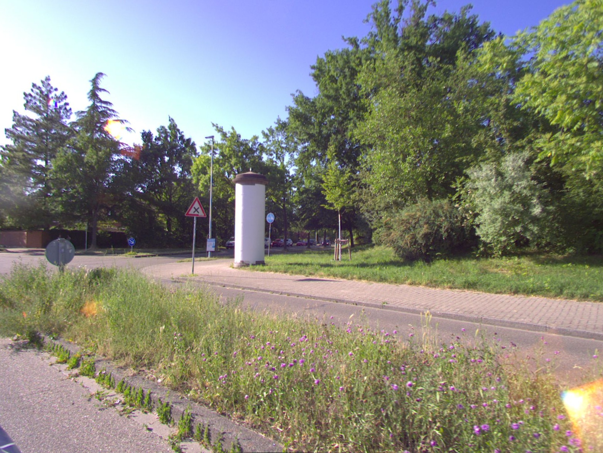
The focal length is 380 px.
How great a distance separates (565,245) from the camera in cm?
1268

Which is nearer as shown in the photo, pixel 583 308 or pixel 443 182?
pixel 583 308

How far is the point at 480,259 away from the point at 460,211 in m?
2.27

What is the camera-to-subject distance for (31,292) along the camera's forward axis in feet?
20.0

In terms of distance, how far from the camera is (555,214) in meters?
12.3

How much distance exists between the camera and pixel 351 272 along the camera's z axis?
13.0m

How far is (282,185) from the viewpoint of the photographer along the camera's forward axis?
29.2 meters

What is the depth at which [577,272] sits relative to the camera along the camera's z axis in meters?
10.9

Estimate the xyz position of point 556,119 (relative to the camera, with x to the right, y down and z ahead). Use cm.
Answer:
(518, -213, 806)

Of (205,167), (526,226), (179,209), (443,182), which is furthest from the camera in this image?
(179,209)

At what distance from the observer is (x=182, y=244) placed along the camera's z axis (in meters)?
47.0

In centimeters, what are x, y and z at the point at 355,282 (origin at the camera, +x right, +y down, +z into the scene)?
(170, 175, 1215)

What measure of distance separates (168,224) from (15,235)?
17.5m

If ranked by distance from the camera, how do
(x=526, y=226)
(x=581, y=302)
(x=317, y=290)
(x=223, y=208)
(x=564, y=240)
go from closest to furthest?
(x=581, y=302), (x=317, y=290), (x=526, y=226), (x=564, y=240), (x=223, y=208)

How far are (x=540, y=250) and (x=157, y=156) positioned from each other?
129 ft

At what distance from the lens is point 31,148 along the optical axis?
38363 millimetres

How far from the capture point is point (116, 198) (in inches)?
1458

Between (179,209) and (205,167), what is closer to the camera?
(205,167)

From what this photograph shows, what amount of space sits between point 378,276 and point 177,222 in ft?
125

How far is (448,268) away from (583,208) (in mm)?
4301

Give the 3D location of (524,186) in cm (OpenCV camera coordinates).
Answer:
(687, -120, 1216)

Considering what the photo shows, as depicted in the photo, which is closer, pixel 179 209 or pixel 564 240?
pixel 564 240

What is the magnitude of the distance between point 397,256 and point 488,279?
5.07 metres
